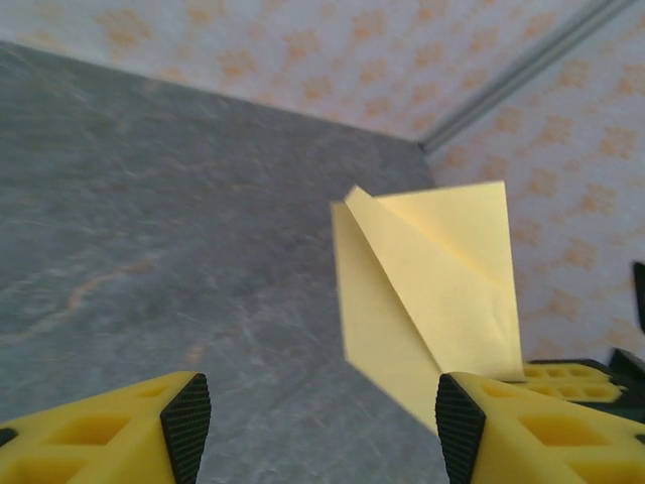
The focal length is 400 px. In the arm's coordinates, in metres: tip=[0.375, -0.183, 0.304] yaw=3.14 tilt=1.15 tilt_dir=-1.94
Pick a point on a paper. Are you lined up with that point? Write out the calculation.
Paper: pixel (424, 262)
Where the gripper would land if lowered straight down: (81, 460)
Offset right in the picture ~ 0.087 m
Offset up in the picture ~ 0.076 m
Picture right, in the arm's axes = (cos(yaw), sin(yaw)) = (cos(3.14), sin(3.14)) = (-1.000, 0.002)
Picture up, in the arm's axes = (-sin(yaw), cos(yaw)) = (-0.002, -1.000)
Move = offset right * picture right + offset up * picture up = 0.087 * (-1.000, 0.002) + 0.076 * (-0.002, -1.000) = (-0.087, -0.076) m
Goal = tip + move = (0.375, -0.183) + (-0.087, -0.076) = (0.288, -0.259) m
Distance to move = sqrt((-0.087)**2 + (-0.076)**2) = 0.116 m
Lined up (within 0.02 m)? 0.116 >= 0.02, so no
